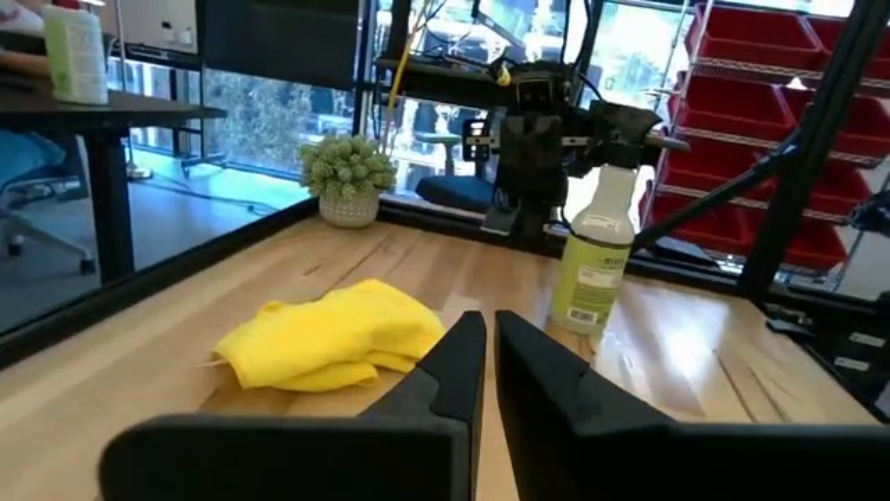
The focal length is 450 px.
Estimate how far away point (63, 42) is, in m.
1.07
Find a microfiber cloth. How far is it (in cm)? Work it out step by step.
Position in the image: (313, 347)
Edge pixels: (230, 364), (437, 316)
Size in pixels = sqrt((437 - 230)**2 + (364 - 316)**2) = 212 px
Physical size ~ 17.4 cm
Distance = focal length * physical size / size in pixels = 450 * 17.4 / 212 = 36.9 cm
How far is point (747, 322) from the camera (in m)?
0.62
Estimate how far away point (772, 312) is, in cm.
67.4
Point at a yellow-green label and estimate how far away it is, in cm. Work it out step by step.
Position in the image: (594, 262)
Edge pixels: (560, 271), (617, 289)
Size in pixels = sqrt((617 - 560)**2 + (289 - 271)**2) = 60 px
Physical size ~ 6.3 cm
Distance = focal length * physical size / size in pixels = 450 * 6.3 / 60 = 47.2 cm
